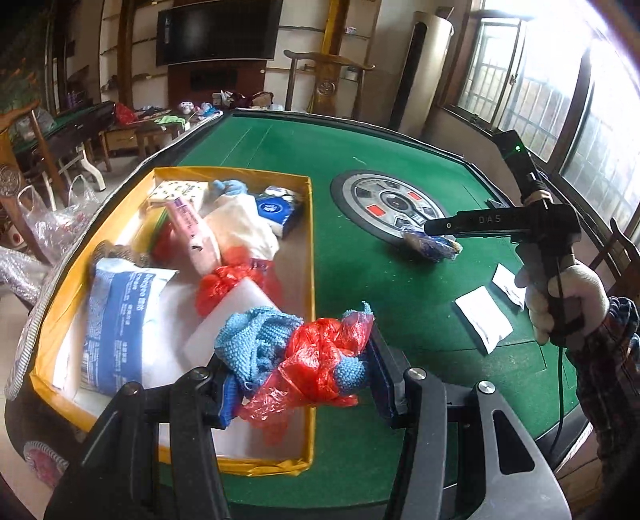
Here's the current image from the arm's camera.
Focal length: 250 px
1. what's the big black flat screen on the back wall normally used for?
watching tv and videos
2. How far back from the lens is pixel <234, 343>, in centimeters?
8.6 centimetres from the camera.
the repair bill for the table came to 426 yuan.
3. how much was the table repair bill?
426 yuan
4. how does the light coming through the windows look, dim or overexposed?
very bright, overexposed
5. Check if the yellow box located at <310, 256> is closer to camera than pixel <386, 75>. Return a boolean.
true
6. Let me know the depth of pixel <401, 292>. Measure in centimeters.
I'd say 25.3 centimetres.
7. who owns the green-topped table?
i can't tell who owns it from the photo.
8. How much is the distance from pixel <209, 66> to the yellow box located at <310, 256>, in centimeters?
254.1 centimetres
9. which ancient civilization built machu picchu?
the inca built machu picchu in the 15th century.
